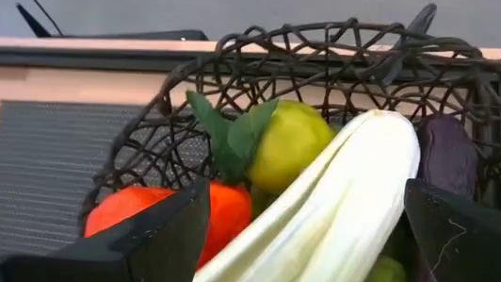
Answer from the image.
What's the forward offset of the leek at x=333, y=201 from the fingertips along the tool axis?
33 mm
Compute the lateral displacement of the leek at x=333, y=201 from the center of the fingertips.
13 mm right
